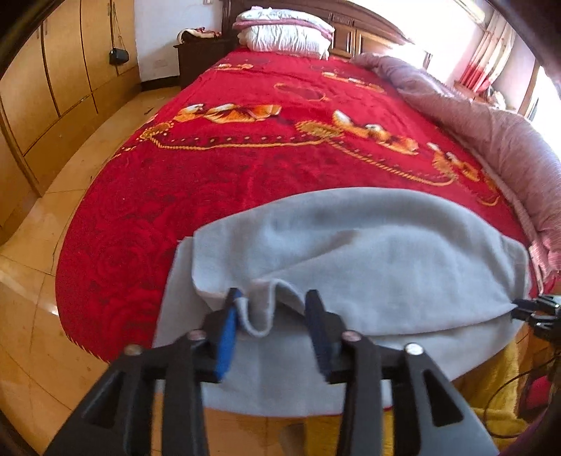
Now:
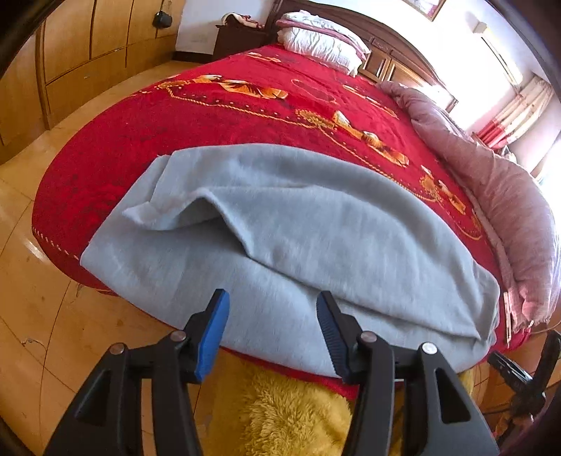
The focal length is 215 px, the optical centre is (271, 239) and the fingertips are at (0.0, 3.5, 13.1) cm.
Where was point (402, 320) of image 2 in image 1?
[454, 328]
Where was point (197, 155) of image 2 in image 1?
[224, 232]
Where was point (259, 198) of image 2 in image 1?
[315, 272]
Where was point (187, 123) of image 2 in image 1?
[193, 182]
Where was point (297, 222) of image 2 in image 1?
[353, 280]
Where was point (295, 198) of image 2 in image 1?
[347, 257]
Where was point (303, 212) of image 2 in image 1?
[356, 267]
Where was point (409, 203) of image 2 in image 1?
[441, 210]
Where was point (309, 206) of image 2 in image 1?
[360, 259]
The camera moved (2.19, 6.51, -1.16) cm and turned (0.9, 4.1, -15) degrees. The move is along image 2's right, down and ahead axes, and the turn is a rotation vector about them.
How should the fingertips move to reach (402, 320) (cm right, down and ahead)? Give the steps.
In image 1: (454, 328)
Lens distortion: too large to triangulate
Depth by eye ≈ 18.1 cm
Right of the camera ≈ 13.6 cm
Down from the camera ≈ 8.4 cm
From the fingertips = (right, down, depth) − fingertips = (13.6, 8.4, 18.1) − (0.0, 3.5, 13.1) = (13.6, 4.9, 5.0) cm
Would the fingertips close on that exact spot? no
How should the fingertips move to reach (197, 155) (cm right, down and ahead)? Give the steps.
In image 1: (224, 232)
Lens distortion: too large to triangulate
Depth by eye ≈ 18.7 cm
Right of the camera ≈ -7.2 cm
Down from the camera ≈ -8.1 cm
From the fingertips = (right, down, depth) − fingertips = (-7.2, -8.1, 18.7) − (0.0, 3.5, 13.1) = (-7.2, -11.6, 5.6) cm
Would the fingertips close on that exact spot? no
